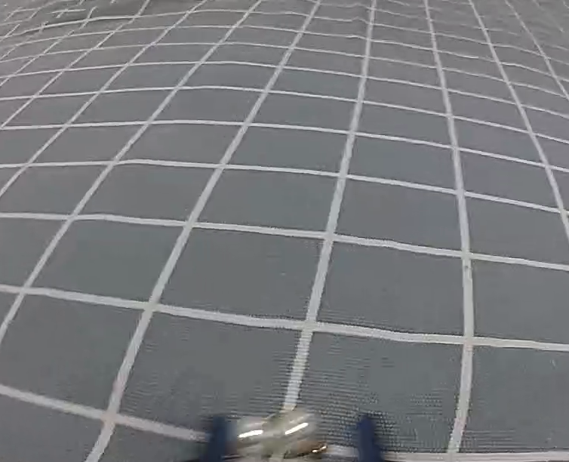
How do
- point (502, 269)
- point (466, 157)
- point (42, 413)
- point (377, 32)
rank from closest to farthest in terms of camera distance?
point (42, 413), point (502, 269), point (466, 157), point (377, 32)

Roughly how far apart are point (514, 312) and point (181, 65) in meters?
0.236

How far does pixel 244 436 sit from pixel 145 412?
30 millimetres

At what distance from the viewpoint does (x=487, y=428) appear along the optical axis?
11.0 cm

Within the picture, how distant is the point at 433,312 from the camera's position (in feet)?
0.454

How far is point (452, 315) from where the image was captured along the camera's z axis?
137 millimetres

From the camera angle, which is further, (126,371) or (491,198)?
(491,198)

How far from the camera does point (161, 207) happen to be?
0.174 m

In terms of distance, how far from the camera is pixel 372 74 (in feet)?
0.889

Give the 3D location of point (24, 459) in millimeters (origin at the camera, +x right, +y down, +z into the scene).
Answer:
(-72, 58, 101)

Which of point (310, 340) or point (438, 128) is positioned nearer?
point (310, 340)

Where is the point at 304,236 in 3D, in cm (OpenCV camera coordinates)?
(0.7, 0.2, 16.2)

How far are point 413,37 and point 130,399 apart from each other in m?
0.323

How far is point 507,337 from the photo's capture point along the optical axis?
13.1cm

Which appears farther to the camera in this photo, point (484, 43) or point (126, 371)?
point (484, 43)

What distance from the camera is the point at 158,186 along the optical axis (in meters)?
0.183

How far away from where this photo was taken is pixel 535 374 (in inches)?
4.78

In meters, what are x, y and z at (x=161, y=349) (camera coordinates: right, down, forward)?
(-0.036, 0.033, 0.128)

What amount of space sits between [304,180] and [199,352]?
86 mm

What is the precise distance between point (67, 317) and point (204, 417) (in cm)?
5.8

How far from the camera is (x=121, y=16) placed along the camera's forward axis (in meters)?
0.364

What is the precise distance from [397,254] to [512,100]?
0.174 metres

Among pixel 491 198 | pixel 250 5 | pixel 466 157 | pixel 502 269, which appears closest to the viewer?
pixel 502 269
